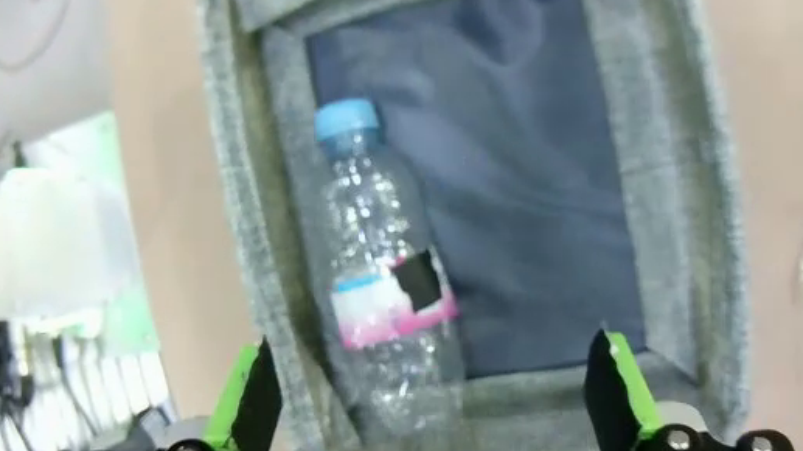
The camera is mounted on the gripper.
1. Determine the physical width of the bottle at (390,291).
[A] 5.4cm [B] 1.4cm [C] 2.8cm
A
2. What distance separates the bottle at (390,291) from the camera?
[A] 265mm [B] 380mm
A
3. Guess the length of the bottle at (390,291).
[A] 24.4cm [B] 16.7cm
B
